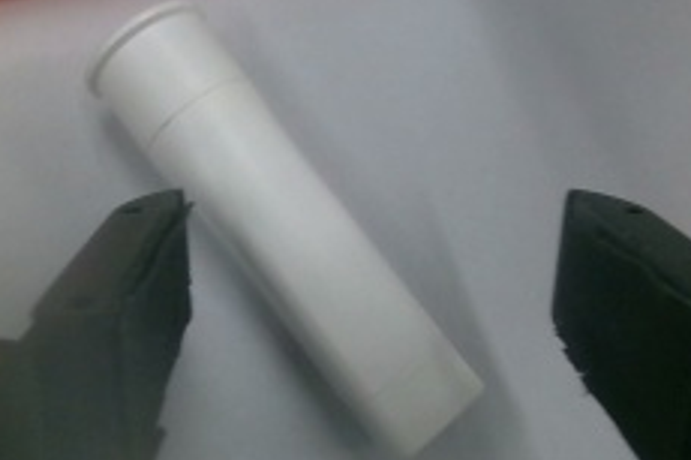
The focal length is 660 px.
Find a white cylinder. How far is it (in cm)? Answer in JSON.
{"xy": [172, 82], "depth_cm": 11.3}
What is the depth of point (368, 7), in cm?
14.9
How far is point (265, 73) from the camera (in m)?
0.14
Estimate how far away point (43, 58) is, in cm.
13.7
